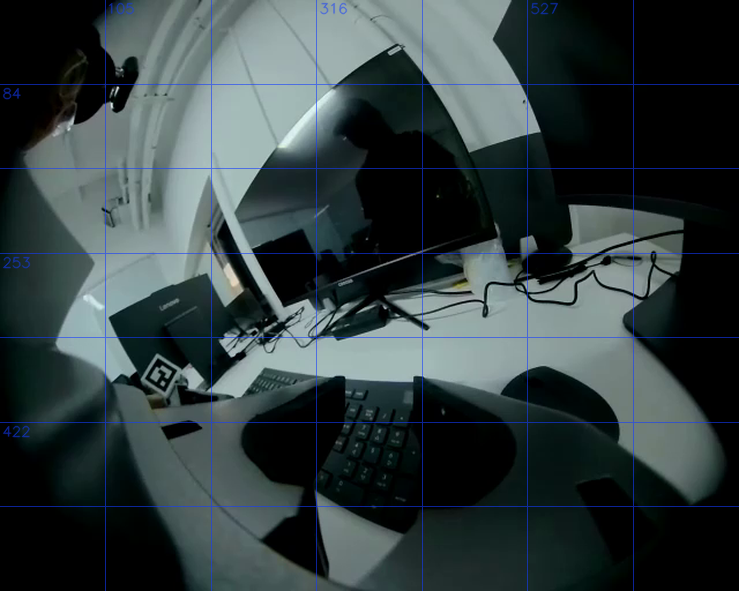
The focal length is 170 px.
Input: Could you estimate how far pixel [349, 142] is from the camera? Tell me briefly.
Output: The distance between the lens and pixel [349, 142] is 9.7 inches.
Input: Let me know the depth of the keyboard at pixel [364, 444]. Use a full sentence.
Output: The camera depth at the keyboard at pixel [364, 444] is 5.5 inches.
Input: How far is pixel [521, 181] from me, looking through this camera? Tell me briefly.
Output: Pixel [521, 181] lies at roughly 9.7 inches from the camera.
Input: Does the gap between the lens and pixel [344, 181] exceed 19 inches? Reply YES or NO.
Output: NO
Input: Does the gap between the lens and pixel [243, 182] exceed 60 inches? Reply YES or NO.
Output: NO
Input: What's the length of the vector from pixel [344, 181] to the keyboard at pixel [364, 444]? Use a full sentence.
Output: The segment joining pixel [344, 181] and the keyboard at pixel [364, 444] has a length of 15.2 inches.
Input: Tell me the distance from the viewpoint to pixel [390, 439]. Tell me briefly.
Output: The photo places pixel [390, 439] at a depth of 5.3 inches.
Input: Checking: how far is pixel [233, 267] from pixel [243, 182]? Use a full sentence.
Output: In the real scene, pixel [233, 267] and pixel [243, 182] are separated by 40.7 inches, point to point.
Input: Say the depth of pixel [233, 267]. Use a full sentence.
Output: The estimated depth of pixel [233, 267] from the camera is 54.4 inches.
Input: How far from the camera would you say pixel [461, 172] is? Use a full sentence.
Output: Seen from the camera, pixel [461, 172] lies at a depth of 8.3 inches.
